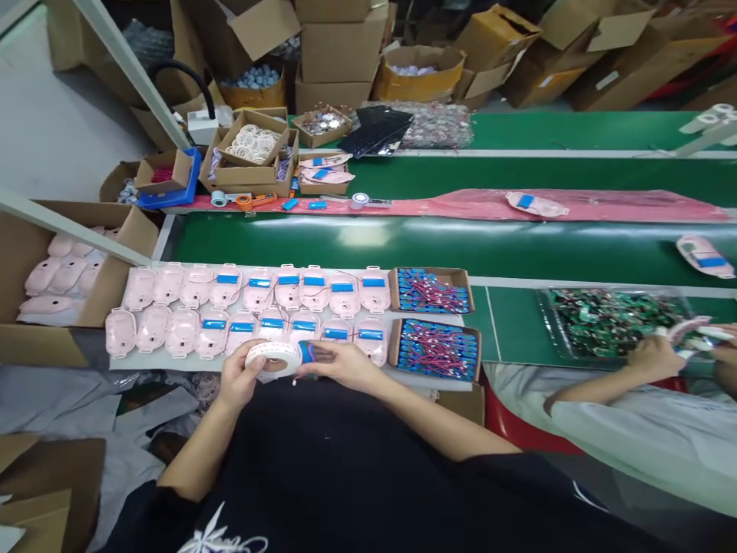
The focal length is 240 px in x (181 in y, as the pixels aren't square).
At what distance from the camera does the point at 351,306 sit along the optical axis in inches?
31.02

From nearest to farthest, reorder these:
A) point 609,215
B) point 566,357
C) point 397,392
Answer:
point 397,392 < point 566,357 < point 609,215

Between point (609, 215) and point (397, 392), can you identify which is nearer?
point (397, 392)

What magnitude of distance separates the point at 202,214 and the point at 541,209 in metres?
1.313

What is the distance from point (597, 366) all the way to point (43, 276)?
6.385ft

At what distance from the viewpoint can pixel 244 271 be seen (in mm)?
735

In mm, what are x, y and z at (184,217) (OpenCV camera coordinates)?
(-777, -342, 860)

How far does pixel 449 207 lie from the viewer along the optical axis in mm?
1051

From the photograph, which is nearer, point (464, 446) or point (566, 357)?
point (464, 446)

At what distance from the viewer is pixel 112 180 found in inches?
37.63

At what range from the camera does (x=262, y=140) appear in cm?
77.0

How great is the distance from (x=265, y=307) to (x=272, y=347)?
410 millimetres

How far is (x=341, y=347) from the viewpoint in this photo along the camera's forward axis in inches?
15.39

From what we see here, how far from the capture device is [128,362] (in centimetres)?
56.2

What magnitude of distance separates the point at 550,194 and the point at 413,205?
543 millimetres

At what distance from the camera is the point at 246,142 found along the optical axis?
745 mm

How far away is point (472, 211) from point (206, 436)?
3.766 ft

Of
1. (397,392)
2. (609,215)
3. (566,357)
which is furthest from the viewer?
(609,215)

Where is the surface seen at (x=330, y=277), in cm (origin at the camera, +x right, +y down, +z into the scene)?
(-12.6, 0.4, 79.8)

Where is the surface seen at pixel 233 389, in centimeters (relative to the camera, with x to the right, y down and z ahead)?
(-17.9, 20.7, 29.0)

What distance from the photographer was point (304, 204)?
90.5cm

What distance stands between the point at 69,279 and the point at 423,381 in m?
1.340
